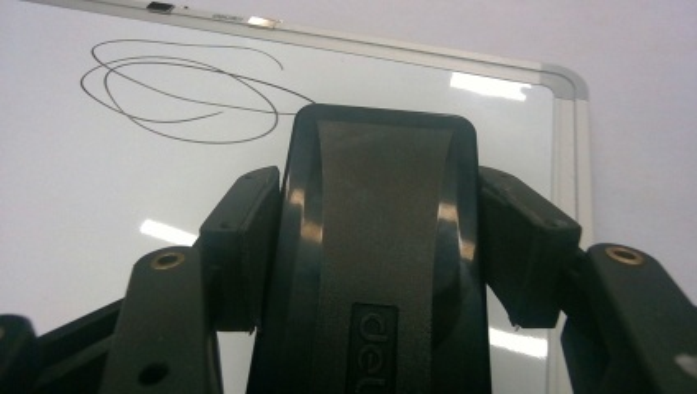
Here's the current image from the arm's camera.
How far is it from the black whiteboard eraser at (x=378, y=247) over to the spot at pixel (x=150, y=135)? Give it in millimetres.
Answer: about 171 millimetres
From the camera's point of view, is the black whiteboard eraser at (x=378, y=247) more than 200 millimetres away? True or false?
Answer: false
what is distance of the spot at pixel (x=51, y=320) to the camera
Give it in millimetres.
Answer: about 146 millimetres
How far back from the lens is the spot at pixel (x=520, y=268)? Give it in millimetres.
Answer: about 73 millimetres
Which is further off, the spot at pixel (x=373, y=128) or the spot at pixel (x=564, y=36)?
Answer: the spot at pixel (x=564, y=36)
